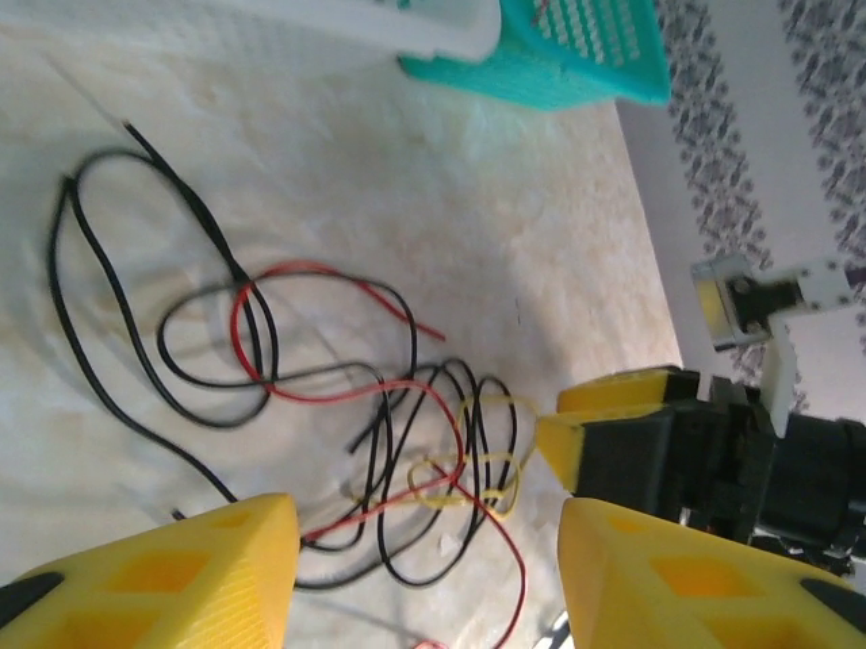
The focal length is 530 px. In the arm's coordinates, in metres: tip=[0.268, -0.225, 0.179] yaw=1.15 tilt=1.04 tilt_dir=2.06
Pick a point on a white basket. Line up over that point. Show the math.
White basket: pixel (203, 30)
Where the gripper would land: (118, 503)
Offset right in the picture ~ -0.013 m, ignoring height (the point only appears right of the landing spot because of the viewpoint)
Offset up in the picture ~ 0.185 m
Picture right, in the arm's axes = (cos(yaw), sin(yaw)) = (cos(1.15), sin(1.15)) = (0.408, 0.913)
Picture up, in the arm's axes = (-sin(yaw), cos(yaw)) = (-0.913, 0.408)
Move = offset right * picture right + offset up * picture up = -0.013 * (0.408, 0.913) + 0.185 * (-0.913, 0.408) = (-0.174, 0.064) m
New position = tip + move = (0.268, -0.225) + (-0.174, 0.064) = (0.094, -0.161) m
Distance to move = sqrt((-0.174)**2 + 0.064**2) = 0.185 m
Lined up before the move (within 0.02 m)? 0.185 >= 0.02, so no
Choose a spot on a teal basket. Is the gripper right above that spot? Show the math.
Teal basket: pixel (566, 53)
Where the gripper would land: (118, 503)
Offset right in the picture ~ 0.167 m
Offset up in the picture ~ 0.254 m
Picture right, in the arm's axes = (cos(yaw), sin(yaw)) = (cos(1.15), sin(1.15)) = (0.408, 0.913)
Picture up, in the arm's axes = (-sin(yaw), cos(yaw)) = (-0.913, 0.408)
Move = offset right * picture right + offset up * picture up = 0.167 * (0.408, 0.913) + 0.254 * (-0.913, 0.408) = (-0.164, 0.256) m
New position = tip + move = (0.268, -0.225) + (-0.164, 0.256) = (0.104, 0.031) m
Distance to move = sqrt((-0.164)**2 + 0.256**2) = 0.304 m
Lined up (within 0.02 m)? 0.304 >= 0.02, so no
